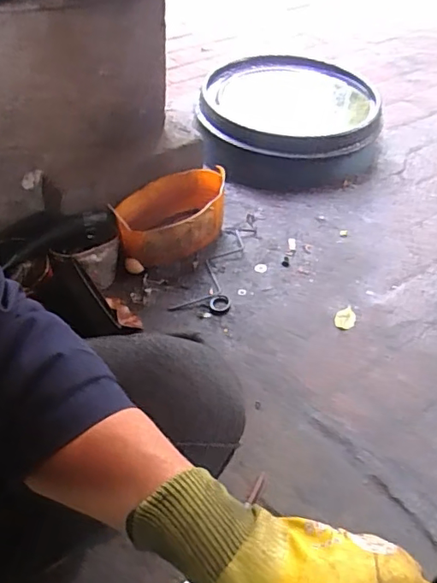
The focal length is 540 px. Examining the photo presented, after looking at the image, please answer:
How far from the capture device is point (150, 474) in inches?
11.76

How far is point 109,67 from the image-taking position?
85.5 cm

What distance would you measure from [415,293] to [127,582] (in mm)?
693

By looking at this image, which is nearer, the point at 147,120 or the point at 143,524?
the point at 143,524

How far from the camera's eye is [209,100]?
1255 mm

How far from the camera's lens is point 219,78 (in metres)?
1.290

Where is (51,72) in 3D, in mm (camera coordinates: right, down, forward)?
(-256, -331, 798)

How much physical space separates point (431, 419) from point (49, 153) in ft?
2.401

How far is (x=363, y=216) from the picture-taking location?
45.29 inches

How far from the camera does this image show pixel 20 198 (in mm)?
891

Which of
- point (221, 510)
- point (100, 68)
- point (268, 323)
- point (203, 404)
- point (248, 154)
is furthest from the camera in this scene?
point (248, 154)

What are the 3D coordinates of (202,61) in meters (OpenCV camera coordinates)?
(-0.058, -0.674, 1.598)

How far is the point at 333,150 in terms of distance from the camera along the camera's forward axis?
1.158 meters

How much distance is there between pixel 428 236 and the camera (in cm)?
111.9

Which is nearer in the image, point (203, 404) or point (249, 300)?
point (203, 404)

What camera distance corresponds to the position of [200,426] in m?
0.385

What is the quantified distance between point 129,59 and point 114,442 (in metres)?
0.732

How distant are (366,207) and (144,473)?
3.197 feet

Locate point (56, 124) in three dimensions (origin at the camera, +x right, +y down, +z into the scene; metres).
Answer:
(-0.269, -0.271, 0.857)

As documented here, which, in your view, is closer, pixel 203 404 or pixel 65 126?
pixel 203 404

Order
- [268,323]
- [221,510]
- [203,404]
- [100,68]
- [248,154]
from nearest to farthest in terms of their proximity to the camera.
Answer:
[221,510]
[203,404]
[100,68]
[268,323]
[248,154]

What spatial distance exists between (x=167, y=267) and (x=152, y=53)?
374 millimetres

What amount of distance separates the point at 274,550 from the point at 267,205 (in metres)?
0.949
